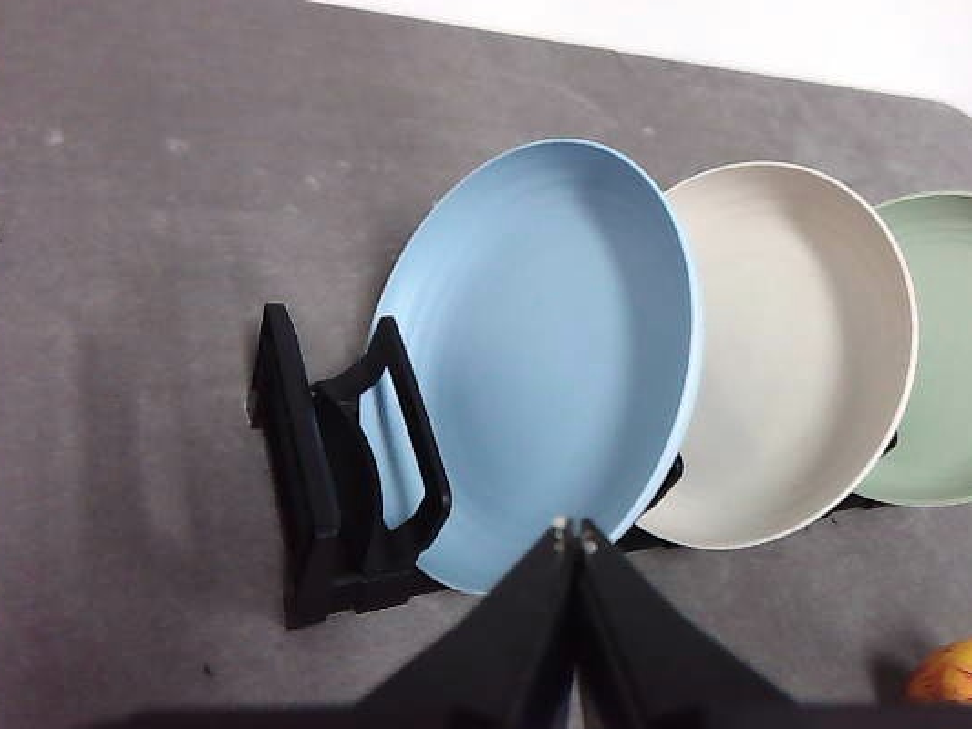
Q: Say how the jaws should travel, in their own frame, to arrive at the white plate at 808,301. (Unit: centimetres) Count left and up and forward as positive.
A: (-11.7, -3.6, 28.6)
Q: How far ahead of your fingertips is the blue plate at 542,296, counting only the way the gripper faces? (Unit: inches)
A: 10.3
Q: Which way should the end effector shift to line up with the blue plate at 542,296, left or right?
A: left
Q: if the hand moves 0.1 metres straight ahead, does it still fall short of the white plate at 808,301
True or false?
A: true
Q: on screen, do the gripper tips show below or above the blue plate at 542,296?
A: below
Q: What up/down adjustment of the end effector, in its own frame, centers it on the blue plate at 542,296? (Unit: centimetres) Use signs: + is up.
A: -2.7
